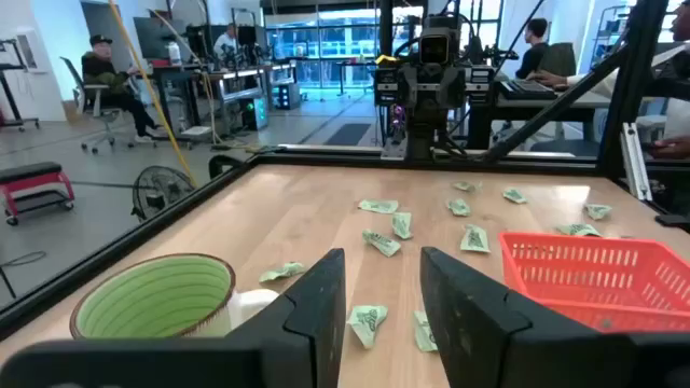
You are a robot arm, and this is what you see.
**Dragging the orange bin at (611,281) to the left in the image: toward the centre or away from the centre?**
Toward the centre

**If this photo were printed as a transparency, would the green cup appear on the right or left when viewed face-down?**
Right

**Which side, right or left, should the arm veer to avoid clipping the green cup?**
Right

